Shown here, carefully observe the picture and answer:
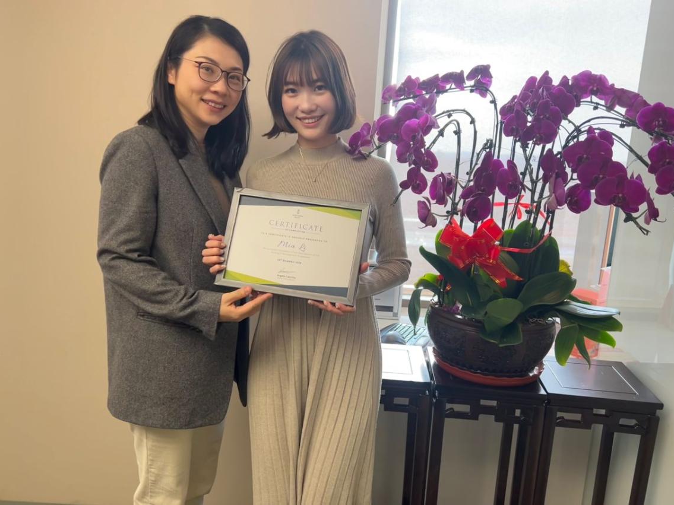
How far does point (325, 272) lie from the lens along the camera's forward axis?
3.47ft

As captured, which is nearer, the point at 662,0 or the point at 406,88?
the point at 406,88

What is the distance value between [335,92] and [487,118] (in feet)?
2.56

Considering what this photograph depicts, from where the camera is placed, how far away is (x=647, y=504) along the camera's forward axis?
1.38 m

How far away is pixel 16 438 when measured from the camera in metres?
1.81

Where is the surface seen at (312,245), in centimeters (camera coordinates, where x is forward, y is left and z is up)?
(107, 5, 1)

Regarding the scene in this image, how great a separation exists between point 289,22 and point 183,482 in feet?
4.20

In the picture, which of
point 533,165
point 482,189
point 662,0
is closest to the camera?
point 482,189

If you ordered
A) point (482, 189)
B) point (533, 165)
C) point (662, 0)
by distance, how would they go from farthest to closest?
point (533, 165)
point (662, 0)
point (482, 189)

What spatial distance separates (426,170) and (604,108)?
16.1 inches

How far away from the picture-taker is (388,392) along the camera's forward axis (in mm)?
1363

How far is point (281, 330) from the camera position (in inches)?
46.6

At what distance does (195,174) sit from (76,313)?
87 centimetres

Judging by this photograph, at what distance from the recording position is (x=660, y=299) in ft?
4.44

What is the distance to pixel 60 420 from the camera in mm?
1786

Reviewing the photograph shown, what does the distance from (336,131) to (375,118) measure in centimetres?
39

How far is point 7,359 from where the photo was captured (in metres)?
1.74

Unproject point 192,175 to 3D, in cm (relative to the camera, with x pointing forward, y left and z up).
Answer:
(113, 32, 17)

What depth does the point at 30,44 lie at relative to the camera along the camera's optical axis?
1.54 m

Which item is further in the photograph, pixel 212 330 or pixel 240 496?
pixel 240 496

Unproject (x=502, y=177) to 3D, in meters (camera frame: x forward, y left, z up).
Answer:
(1.04, -0.34, 0.15)

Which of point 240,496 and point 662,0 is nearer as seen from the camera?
point 662,0

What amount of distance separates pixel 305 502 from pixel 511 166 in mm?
858
